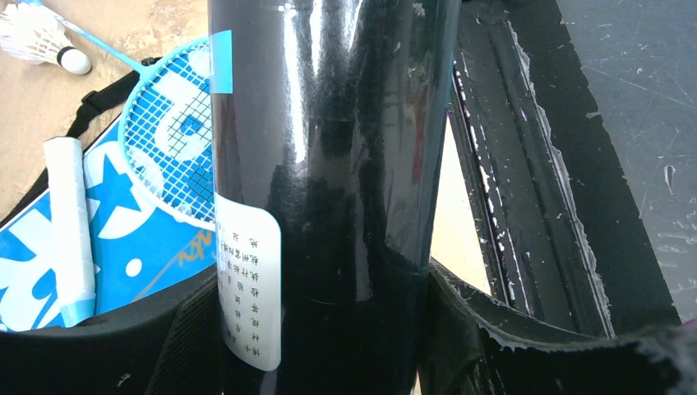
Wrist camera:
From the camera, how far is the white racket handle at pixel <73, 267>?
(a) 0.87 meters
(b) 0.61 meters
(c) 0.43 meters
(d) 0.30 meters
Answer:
(d)
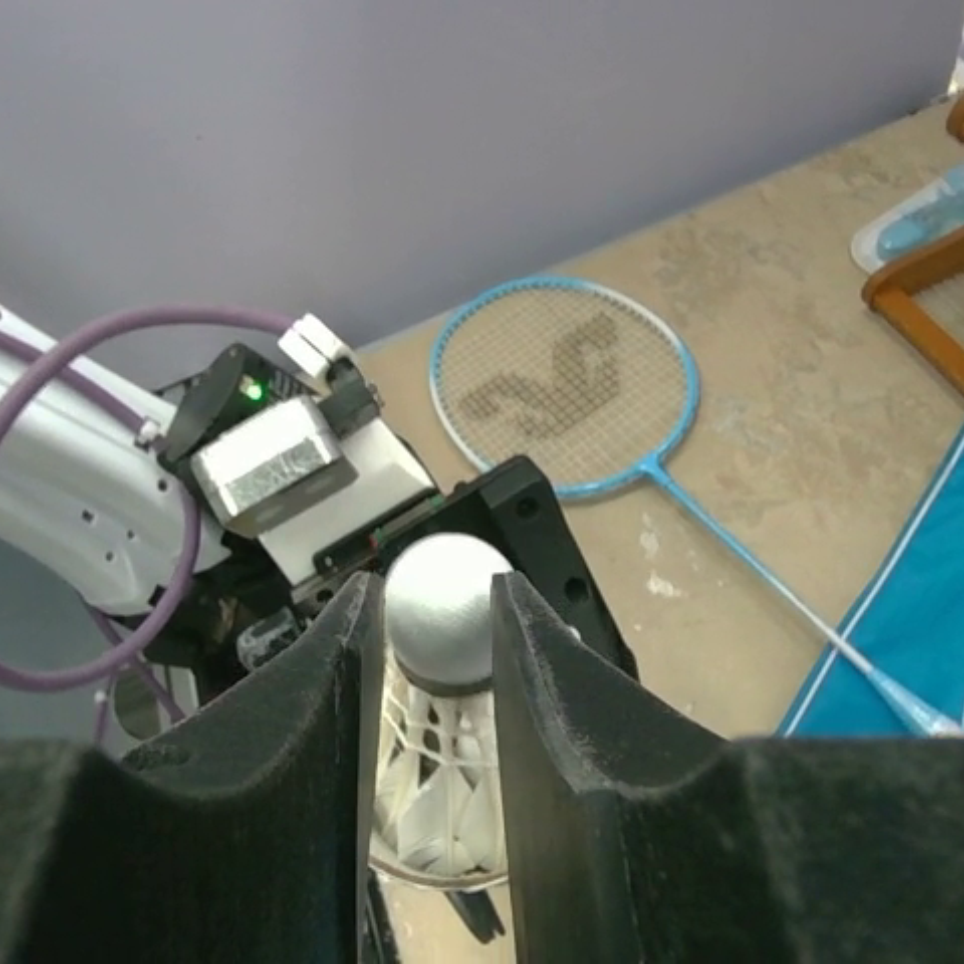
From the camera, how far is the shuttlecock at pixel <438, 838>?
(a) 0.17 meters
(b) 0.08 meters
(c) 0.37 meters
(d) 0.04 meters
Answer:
(a)
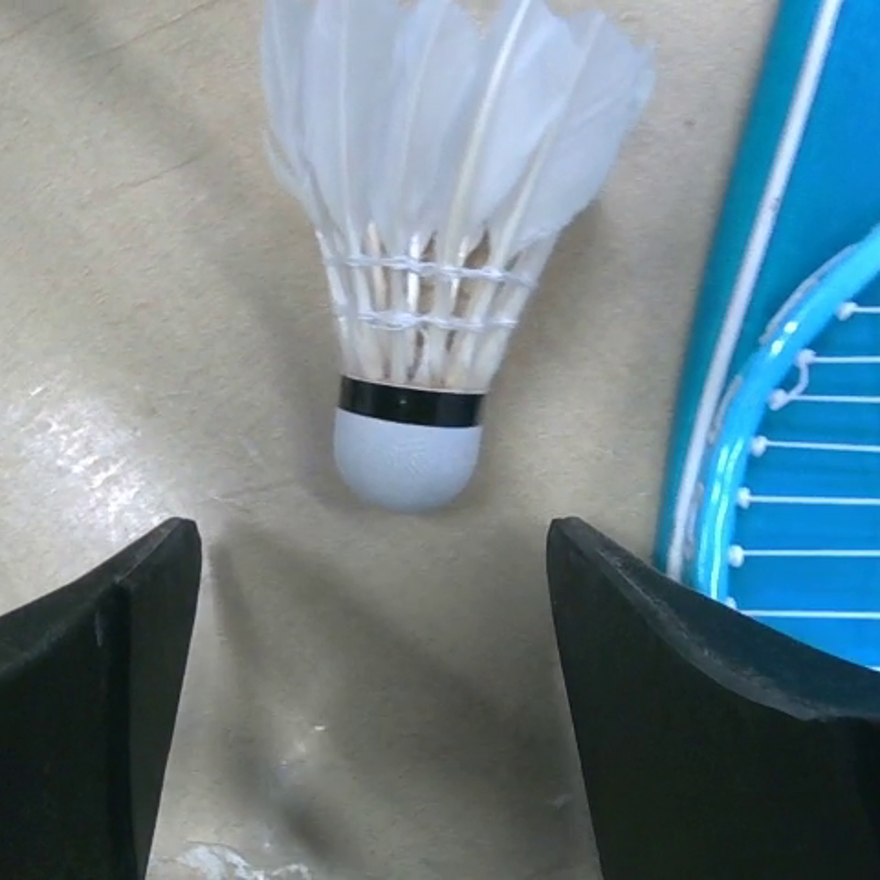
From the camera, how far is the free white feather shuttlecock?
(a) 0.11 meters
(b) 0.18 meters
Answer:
(a)
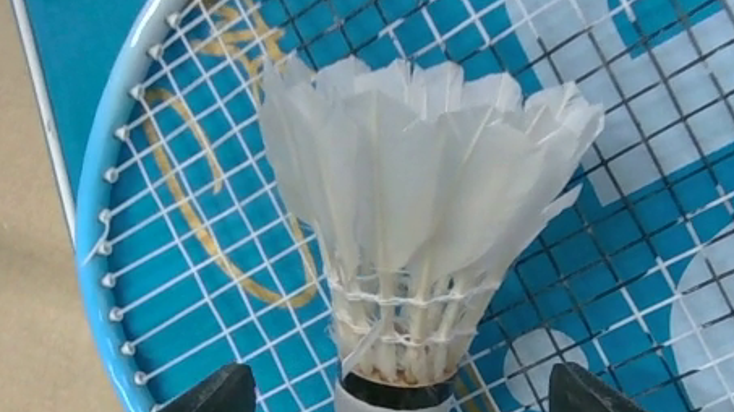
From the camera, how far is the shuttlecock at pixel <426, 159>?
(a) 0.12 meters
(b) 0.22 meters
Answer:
(a)
